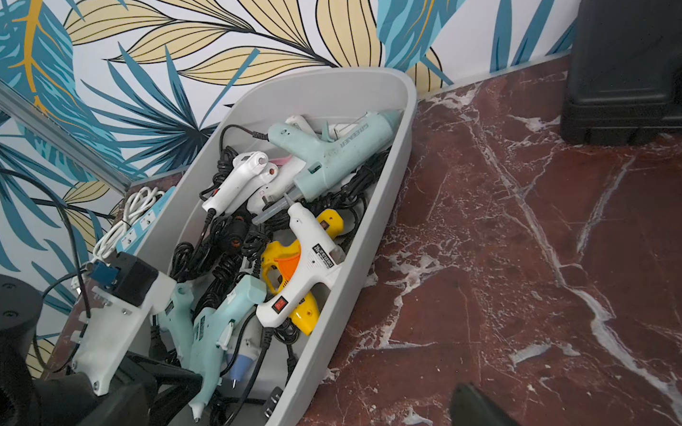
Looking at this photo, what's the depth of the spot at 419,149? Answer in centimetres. 46.6 cm
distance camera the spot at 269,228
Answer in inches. 16.1 in
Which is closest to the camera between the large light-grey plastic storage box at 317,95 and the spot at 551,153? the spot at 551,153
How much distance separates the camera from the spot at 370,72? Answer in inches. 17.5 in
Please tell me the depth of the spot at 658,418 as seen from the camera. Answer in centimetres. 26.3 cm
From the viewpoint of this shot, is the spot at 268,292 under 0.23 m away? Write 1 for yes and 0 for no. 0
